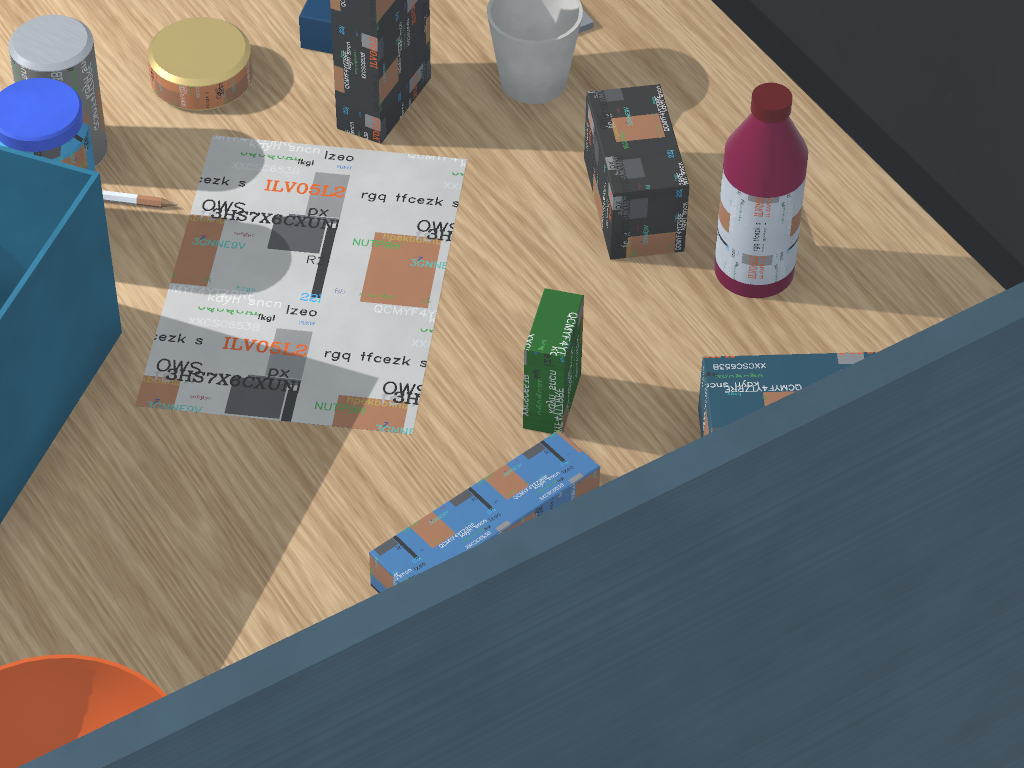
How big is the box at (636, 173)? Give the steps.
Physical size ≈ 13.7 cm
Endpoints: (616, 89), (657, 254)
Apparent size = √((657 − 616)² + (254 − 89)²) = 170 px
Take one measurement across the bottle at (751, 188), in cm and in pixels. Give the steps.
Physical size ≈ 6.2 cm
Endpoints: (721, 186), (803, 194)
Apparent size = √((803 − 721)² + (194 − 186)²) = 82 px
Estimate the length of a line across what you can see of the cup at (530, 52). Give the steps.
Physical size ≈ 6.4 cm
Endpoints: (495, 52), (573, 52)
Apparent size = 573 − 495 = 78 px
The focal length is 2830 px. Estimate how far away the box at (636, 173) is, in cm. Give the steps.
Depth = focal length × physical size ÷ apparent size = 2830 × 13.7 ÷ 170 = 228.1 cm
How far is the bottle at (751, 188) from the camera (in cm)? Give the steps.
Depth = focal length × physical size ÷ apparent size = 2830 × 6.2 ÷ 82 = 214.0 cm
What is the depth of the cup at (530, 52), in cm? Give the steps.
Depth = focal length × physical size ÷ apparent size = 2830 × 6.4 ÷ 78 = 232.2 cm
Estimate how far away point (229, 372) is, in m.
2.14
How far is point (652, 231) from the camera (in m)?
2.21
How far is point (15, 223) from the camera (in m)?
2.11
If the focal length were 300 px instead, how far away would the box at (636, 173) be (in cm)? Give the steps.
Depth = focal length × physical size ÷ apparent size = 300 × 13.7 ÷ 170 = 24.2 cm
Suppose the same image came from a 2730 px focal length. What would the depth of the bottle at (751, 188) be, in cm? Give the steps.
Depth = focal length × physical size ÷ apparent size = 2730 × 6.2 ÷ 82 = 206.4 cm
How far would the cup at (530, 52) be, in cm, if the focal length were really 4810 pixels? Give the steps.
Depth = focal length × physical size ÷ apparent size = 4810 × 6.4 ÷ 78 = 394.7 cm
